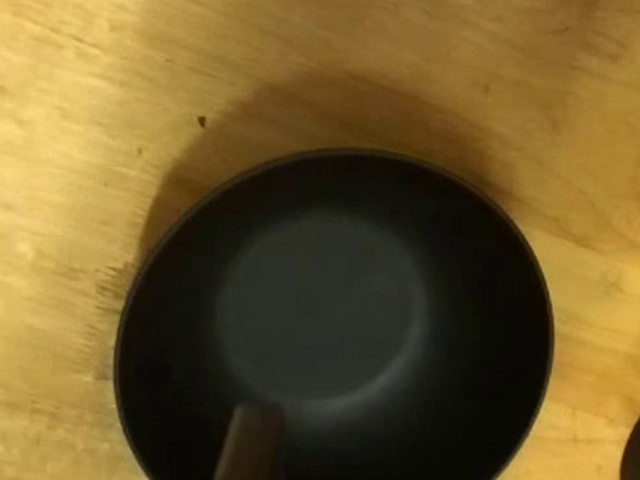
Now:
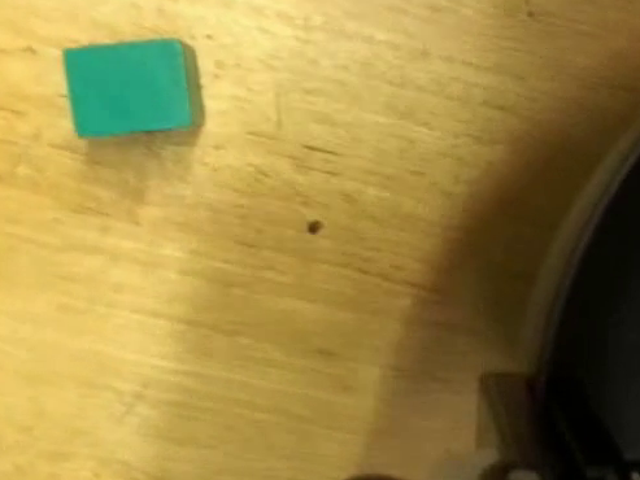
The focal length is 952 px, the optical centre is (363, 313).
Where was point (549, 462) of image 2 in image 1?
on the gripper
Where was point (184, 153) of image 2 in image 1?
out of view
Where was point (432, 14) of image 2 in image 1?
out of view
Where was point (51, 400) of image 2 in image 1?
out of view
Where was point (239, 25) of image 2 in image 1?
out of view
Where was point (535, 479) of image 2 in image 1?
on the gripper
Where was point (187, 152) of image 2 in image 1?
out of view
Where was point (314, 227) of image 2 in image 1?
out of view
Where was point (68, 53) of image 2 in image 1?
out of view
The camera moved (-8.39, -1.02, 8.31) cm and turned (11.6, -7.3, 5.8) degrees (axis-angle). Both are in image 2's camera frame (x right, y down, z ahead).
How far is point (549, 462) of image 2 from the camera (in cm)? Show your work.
In image 1: it moves with the camera, so can't triangulate
Depth by eye ≈ 13.4 cm
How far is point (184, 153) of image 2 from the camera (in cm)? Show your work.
In image 1: out of view, so can't triangulate
Depth by eye ≈ 29.5 cm
